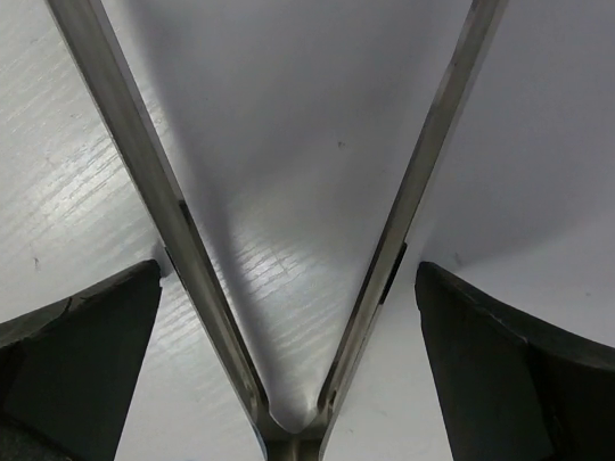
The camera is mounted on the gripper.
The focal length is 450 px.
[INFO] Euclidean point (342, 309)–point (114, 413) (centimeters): 7.8
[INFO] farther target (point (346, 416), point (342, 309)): point (346, 416)
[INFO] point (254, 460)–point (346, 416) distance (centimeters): 4.8
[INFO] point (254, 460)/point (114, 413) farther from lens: point (254, 460)
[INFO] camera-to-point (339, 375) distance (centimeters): 17.2
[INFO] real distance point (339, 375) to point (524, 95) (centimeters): 11.5
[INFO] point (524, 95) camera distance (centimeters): 12.4
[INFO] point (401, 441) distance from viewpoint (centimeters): 18.9
